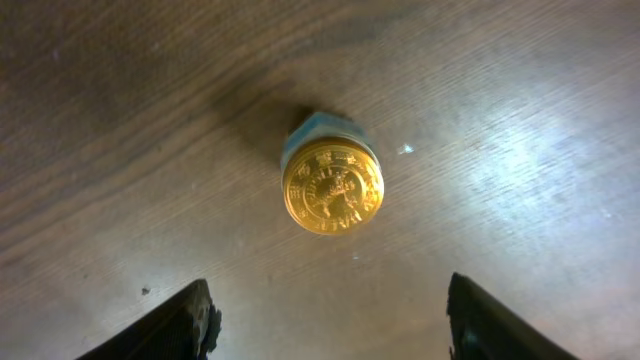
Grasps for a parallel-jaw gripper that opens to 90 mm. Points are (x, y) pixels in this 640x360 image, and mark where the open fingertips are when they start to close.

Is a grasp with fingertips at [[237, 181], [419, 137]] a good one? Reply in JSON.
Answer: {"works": true}

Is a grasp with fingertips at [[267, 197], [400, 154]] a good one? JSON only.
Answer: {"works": true}

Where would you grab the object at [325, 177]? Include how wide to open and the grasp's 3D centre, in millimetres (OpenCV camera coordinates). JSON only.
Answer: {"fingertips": [[265, 176], [392, 151]], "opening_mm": 61, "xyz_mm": [5, -7, 151]}

